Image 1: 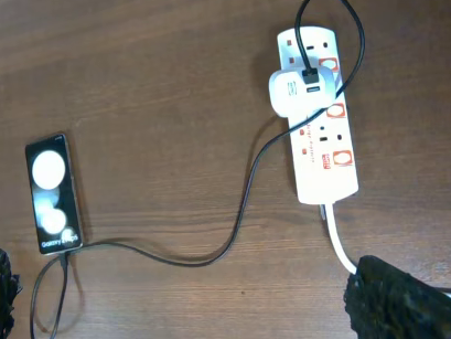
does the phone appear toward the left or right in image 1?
Left
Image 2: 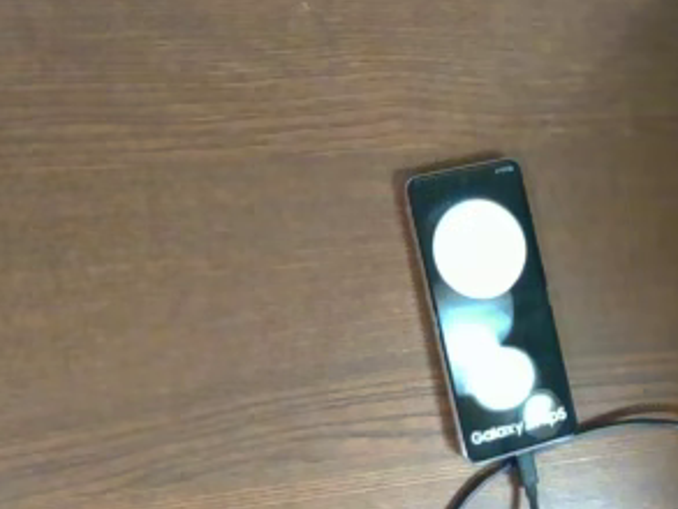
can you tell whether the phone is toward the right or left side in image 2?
Right
